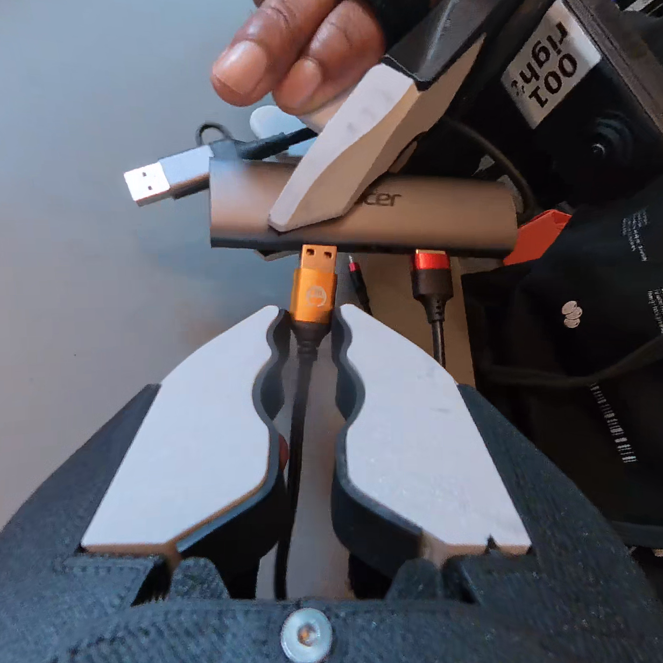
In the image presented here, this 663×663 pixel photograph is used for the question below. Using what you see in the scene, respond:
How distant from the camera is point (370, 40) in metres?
0.13

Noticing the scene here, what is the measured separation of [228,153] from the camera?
0.492 ft

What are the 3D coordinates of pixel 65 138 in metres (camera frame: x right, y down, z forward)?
(-0.112, -0.080, 0.178)

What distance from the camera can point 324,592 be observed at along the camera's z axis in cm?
18.4

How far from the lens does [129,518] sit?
0.06 meters

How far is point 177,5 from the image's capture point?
24.6 centimetres

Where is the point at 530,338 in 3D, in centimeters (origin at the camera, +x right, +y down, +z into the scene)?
(14.1, 0.7, 31.8)

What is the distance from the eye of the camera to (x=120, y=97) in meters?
0.20

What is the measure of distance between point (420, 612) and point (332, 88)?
137 millimetres

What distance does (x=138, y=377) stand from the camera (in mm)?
165

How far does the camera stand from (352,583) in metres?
0.19

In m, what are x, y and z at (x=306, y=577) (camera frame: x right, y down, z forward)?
(-0.011, 0.105, 0.181)

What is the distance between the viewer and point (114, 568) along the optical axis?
0.06 m

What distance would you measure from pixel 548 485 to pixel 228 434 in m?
0.06
